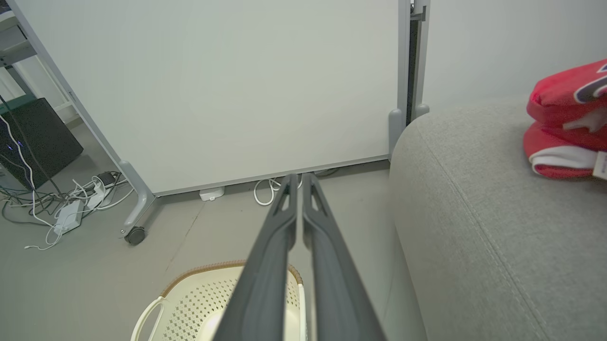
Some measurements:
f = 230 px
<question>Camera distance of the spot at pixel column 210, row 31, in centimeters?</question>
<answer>58.3</answer>
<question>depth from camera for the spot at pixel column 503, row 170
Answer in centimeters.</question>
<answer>26.3</answer>
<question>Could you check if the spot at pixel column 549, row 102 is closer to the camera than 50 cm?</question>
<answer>yep</answer>
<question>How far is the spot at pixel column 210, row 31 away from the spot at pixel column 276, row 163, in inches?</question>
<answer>17.1</answer>
